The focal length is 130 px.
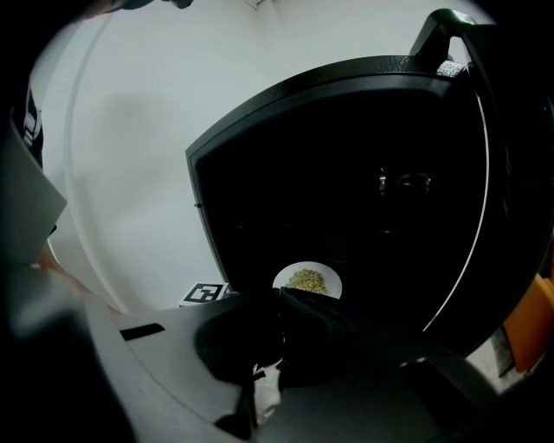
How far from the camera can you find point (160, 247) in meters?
0.301

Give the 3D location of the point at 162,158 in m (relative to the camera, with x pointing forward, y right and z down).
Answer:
(0.278, -0.331, -0.178)

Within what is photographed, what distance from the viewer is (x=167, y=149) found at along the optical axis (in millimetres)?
283

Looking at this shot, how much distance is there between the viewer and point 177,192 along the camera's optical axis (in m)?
0.329

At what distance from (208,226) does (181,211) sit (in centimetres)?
19.8

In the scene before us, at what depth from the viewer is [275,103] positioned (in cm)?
9.5

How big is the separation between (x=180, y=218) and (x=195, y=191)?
0.191 metres

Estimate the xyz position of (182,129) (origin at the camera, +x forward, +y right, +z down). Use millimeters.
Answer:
(302, -300, -287)

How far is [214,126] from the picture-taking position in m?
0.145

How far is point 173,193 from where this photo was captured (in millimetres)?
321

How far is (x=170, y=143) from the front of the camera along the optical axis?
28.6 centimetres

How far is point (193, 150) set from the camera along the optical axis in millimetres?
188

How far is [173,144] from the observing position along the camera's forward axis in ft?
0.964

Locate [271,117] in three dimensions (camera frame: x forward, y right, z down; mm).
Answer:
(103, -7, -98)

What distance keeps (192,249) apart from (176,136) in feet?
1.194

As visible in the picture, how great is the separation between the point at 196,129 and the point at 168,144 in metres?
0.111
